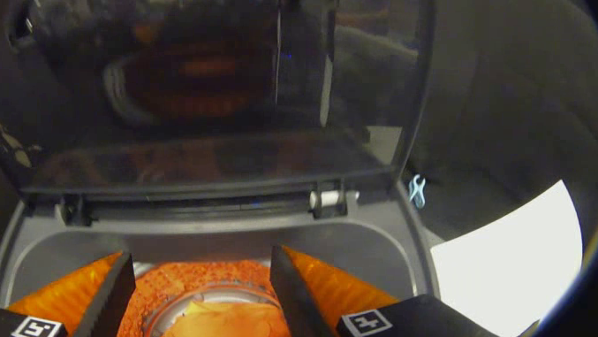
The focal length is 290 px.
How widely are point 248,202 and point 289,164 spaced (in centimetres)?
5.4

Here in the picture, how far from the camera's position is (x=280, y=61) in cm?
19.1

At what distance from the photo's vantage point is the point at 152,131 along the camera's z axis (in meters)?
0.202

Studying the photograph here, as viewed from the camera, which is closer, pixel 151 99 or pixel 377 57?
pixel 151 99

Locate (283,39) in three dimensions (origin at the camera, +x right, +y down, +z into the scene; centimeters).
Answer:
(-0.5, -10.1, 18.0)

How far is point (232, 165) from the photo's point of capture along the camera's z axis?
24.2 centimetres

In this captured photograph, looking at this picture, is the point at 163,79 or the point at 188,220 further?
the point at 188,220

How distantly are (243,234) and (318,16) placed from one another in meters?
0.209

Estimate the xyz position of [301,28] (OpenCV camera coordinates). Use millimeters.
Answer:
(9, -109, 178)

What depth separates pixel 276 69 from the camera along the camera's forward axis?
19.4 cm

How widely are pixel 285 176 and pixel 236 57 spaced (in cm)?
13.0

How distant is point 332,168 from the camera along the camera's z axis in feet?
0.885

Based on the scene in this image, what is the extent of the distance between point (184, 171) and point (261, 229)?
0.090 metres

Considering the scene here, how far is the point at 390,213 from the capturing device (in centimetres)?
27.1

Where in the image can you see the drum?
(193, 287)

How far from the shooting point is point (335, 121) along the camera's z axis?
0.237 m

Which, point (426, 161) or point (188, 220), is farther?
point (426, 161)

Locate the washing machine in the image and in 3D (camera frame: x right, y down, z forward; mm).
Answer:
(51, 257), at (-233, 118, 193)

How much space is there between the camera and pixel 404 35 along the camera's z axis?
0.199 meters
